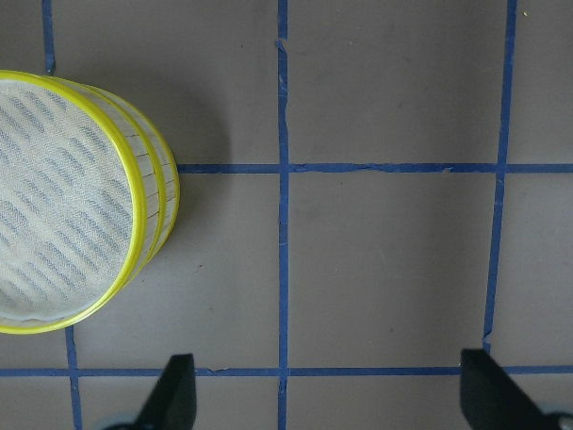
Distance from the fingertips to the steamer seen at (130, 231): two hundred seventy-eight millimetres.
